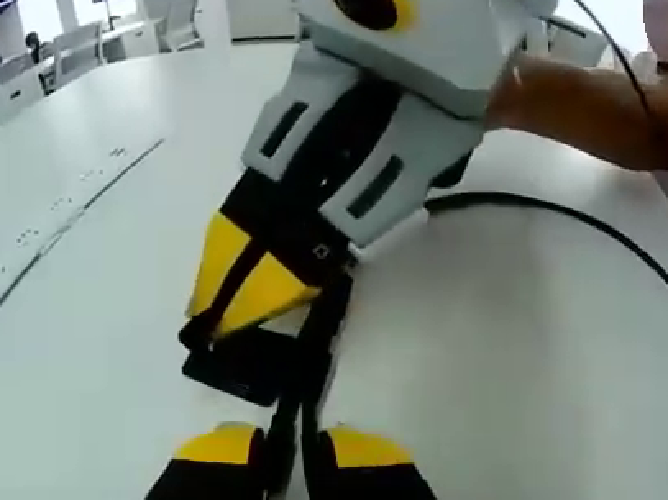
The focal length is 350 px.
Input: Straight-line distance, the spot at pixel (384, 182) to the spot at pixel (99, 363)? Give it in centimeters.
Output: Approx. 15.9 cm.
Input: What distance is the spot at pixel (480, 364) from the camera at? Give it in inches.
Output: Approx. 5.8 in.
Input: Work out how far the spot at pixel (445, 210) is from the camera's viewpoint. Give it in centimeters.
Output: Approx. 22.8 cm.
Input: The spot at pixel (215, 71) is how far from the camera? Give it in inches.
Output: Approx. 19.1 in.
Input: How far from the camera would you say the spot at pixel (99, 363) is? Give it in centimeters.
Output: Approx. 13.9 cm.
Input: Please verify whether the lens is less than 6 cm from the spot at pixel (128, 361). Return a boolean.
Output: False
